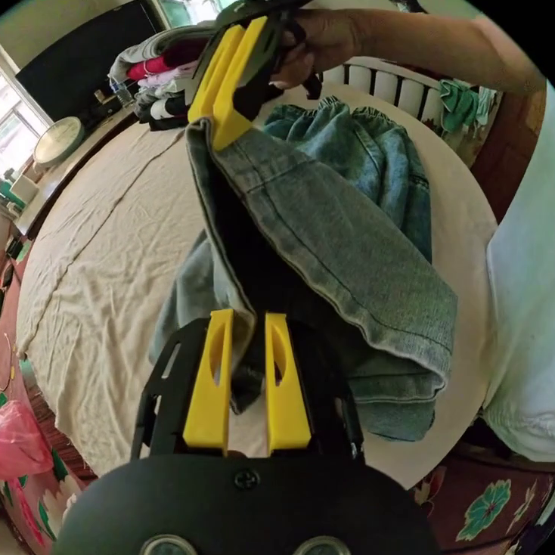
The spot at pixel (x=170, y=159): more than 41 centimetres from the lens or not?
Yes.
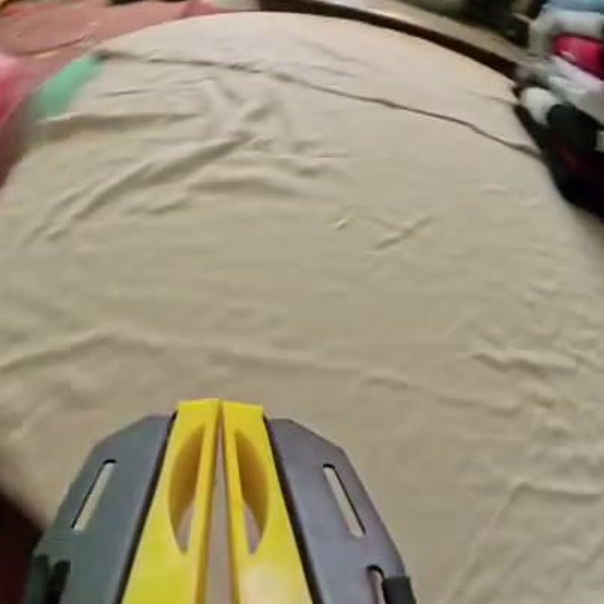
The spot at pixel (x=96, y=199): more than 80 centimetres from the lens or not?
No.
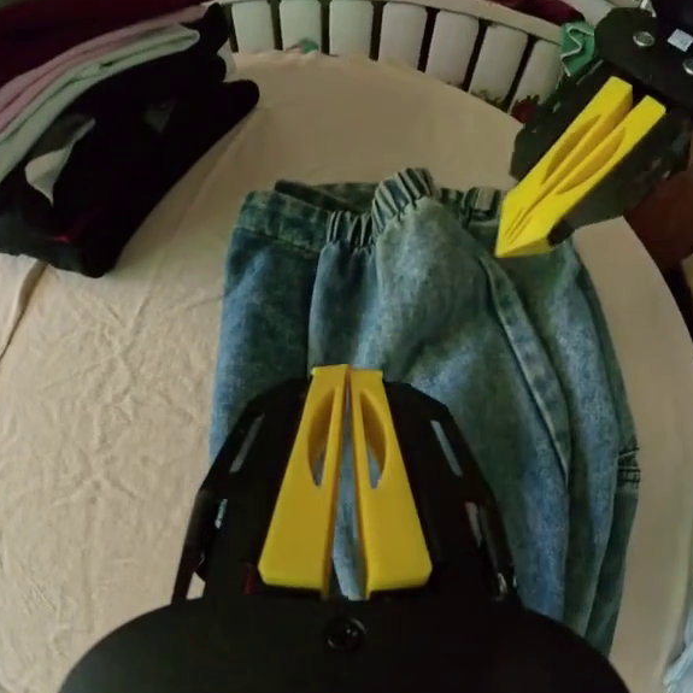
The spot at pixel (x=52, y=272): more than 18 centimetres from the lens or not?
Yes.
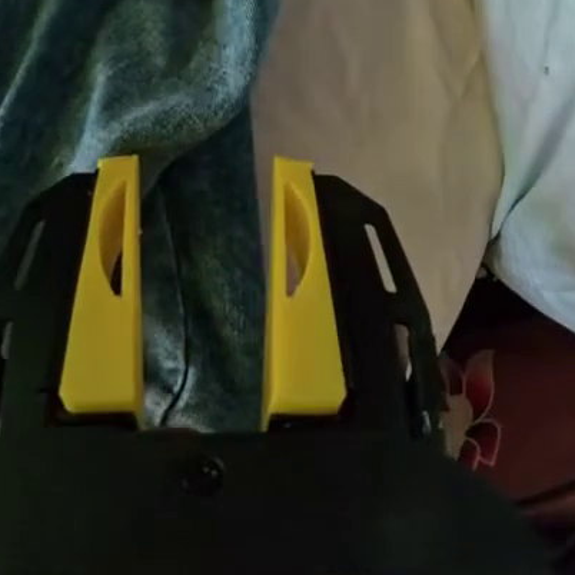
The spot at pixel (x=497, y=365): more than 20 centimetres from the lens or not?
Yes.
